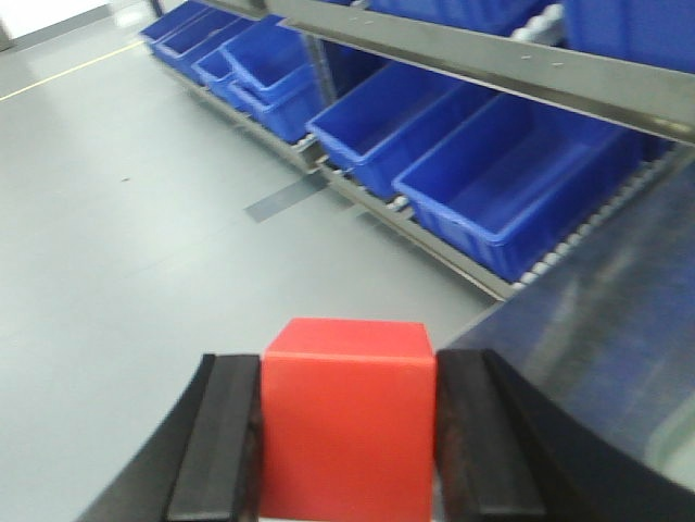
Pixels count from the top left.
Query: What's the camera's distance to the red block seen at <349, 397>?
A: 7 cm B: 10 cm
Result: B
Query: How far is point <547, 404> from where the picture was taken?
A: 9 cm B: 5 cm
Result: A
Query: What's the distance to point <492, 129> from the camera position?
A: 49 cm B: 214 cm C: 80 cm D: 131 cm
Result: D
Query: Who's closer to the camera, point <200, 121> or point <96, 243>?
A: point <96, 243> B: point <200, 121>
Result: A
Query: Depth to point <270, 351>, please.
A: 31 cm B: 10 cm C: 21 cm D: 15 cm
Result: B
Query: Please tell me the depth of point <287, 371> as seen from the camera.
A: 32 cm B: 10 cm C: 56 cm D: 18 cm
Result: B
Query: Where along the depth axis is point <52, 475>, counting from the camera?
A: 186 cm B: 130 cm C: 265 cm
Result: B
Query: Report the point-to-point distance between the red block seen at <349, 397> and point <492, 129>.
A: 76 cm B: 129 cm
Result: B
